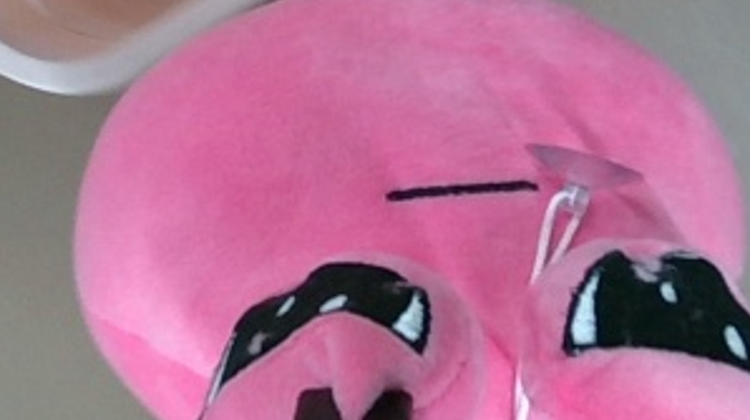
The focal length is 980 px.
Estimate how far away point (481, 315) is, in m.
0.264
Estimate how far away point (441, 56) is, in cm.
30.0
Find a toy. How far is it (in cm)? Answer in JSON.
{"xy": [444, 192], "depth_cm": 27.0}
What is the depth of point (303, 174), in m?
0.289
